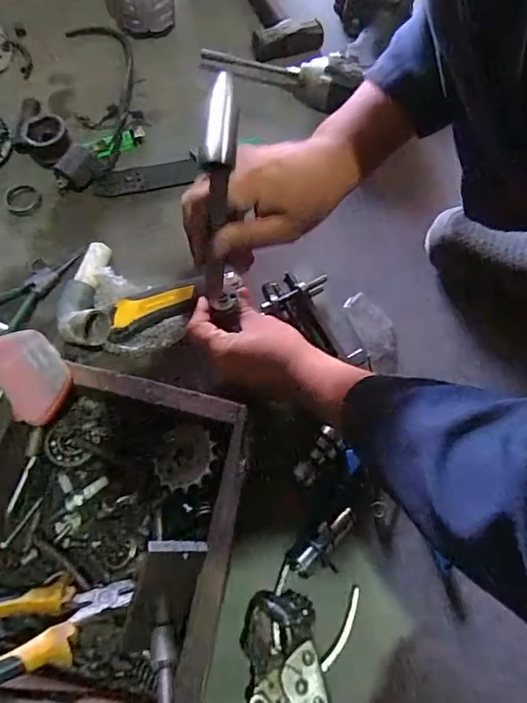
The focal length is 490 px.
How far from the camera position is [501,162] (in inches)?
13.70

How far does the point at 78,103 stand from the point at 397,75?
495mm

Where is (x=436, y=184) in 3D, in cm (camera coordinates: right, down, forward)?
(20.3, -19.9, 55.6)

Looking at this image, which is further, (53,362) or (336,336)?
(336,336)

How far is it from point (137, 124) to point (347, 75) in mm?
281

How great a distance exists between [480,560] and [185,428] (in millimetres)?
265

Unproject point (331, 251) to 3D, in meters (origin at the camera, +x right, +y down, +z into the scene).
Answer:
(0.080, -0.121, 0.571)

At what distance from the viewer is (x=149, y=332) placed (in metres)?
0.523

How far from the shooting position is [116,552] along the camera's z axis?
1.468 ft

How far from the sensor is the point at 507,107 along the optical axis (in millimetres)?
302

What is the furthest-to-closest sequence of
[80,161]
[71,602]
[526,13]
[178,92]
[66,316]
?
[178,92]
[80,161]
[66,316]
[71,602]
[526,13]

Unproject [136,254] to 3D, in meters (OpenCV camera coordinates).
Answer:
(-0.152, -0.118, 0.573)

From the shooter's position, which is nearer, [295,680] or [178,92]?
[295,680]

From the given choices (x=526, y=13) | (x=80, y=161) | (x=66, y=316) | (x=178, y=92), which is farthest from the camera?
(x=178, y=92)

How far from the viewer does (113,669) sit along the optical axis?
1.406 feet

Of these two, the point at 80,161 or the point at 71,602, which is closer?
the point at 71,602

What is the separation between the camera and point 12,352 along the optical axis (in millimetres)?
433

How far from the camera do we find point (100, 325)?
1.666 feet

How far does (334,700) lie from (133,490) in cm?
22.9

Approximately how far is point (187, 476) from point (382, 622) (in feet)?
0.677

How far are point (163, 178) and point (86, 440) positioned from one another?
335mm

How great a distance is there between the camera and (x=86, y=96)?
648 millimetres

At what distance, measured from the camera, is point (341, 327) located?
21.06 inches
